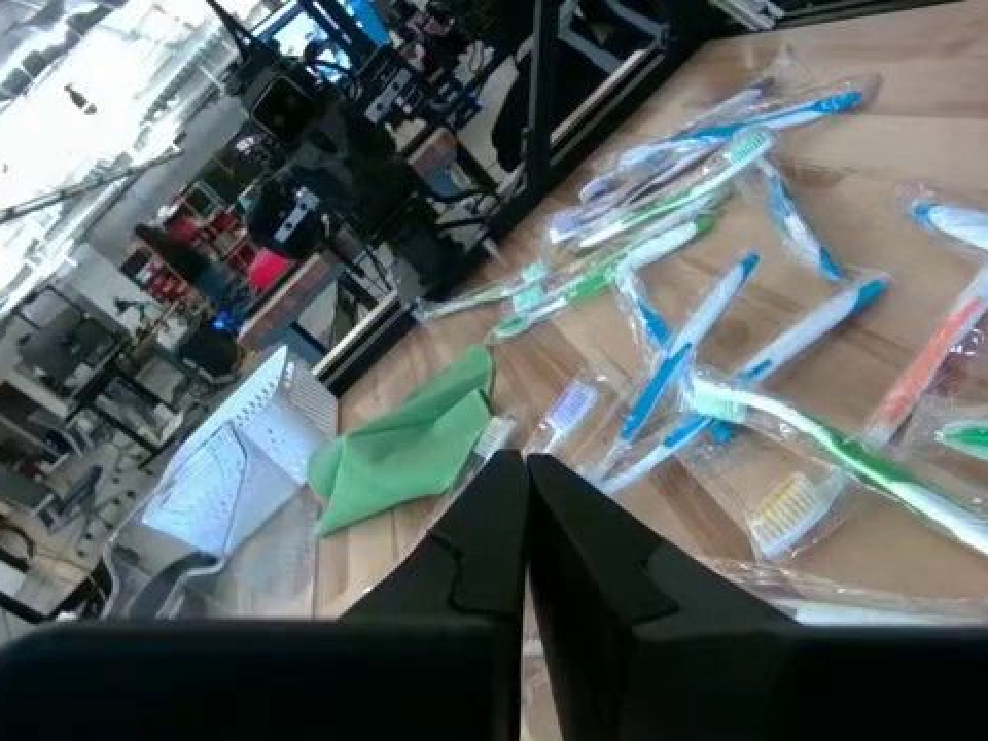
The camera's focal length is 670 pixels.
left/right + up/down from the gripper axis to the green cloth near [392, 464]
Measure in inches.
3 in left, 7 in down.

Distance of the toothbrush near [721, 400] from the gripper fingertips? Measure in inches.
Roughly 9 in.

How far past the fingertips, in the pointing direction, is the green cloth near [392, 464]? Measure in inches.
Roughly 14 in.

